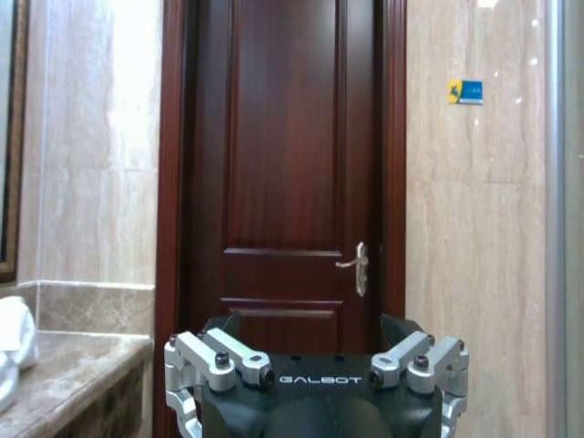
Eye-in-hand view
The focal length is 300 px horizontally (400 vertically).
What is the depth value of the spot at (196, 70)?
A: 109 centimetres B: 214 centimetres C: 421 centimetres

A: 109 centimetres

Please estimate how far the spot at (529, 317) lies from the spot at (483, 294).
A: 36 centimetres B: 9 centimetres C: 18 centimetres D: 72 centimetres

C: 18 centimetres

For this image, is the spot at (529, 317) less than 200 centimetres away from the camera?
A: Yes B: No

A: Yes

Depth to the spot at (565, 135), please.
A: 100 centimetres B: 65 centimetres C: 28 centimetres D: 42 centimetres

A: 100 centimetres

Estimate the distance from the camera to the spot at (483, 294).
A: 100 centimetres B: 148 centimetres C: 68 centimetres

A: 100 centimetres

How far does the spot at (566, 113) lie from the point of view of this shot?
A: 164 centimetres B: 100 centimetres C: 270 centimetres

B: 100 centimetres

